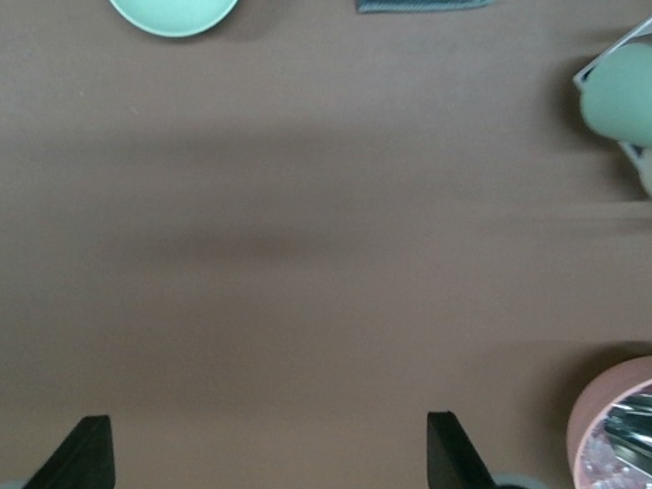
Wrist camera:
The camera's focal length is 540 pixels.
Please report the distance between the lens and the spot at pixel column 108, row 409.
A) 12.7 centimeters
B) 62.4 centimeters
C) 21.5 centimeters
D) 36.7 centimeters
B)
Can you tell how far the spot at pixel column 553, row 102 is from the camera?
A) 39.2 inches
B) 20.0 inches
B)
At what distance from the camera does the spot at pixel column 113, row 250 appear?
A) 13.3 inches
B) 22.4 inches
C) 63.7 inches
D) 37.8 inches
B)
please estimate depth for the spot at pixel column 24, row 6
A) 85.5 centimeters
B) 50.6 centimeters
B)
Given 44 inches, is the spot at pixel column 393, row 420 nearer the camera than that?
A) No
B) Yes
B)
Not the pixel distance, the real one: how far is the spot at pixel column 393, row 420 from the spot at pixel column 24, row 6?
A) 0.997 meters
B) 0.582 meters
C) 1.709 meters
B)
